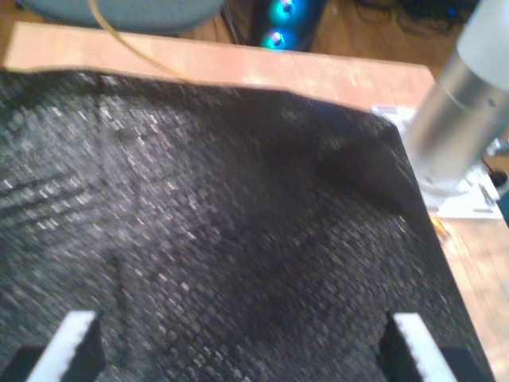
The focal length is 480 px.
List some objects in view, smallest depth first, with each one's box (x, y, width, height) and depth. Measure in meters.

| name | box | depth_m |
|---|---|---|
| black textured mat | [0, 72, 490, 310] | 0.421 |
| white mounting plate | [371, 105, 132, 114] | 0.616 |

